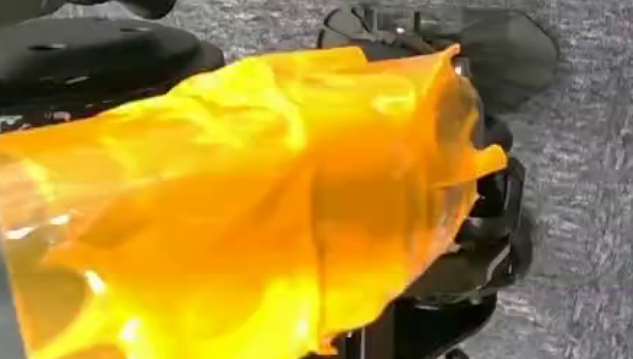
Which is further into the scene, the spot at pixel (434, 309) or the spot at pixel (519, 49)?
=> the spot at pixel (519, 49)
Is the spot at pixel (464, 277) less than 40 centimetres out from the lens? (Y/N)
=> Y
Distance of the spot at pixel (434, 309) relative to the spot at pixel (519, 49)? Roughly is fine. Write numbers in words.
=> thirty-six centimetres
Estimate the true distance between the spot at pixel (464, 277) and the spot at pixel (571, 35). Roughly is fine. Write numbers in words.
=> thirty-eight centimetres
Which is at less depth: the spot at pixel (571, 35) or the spot at pixel (613, 324)?
=> the spot at pixel (571, 35)
Estimate depth: the spot at pixel (509, 333). Roughly is fine. Write numbers in words.
=> sixty-five centimetres
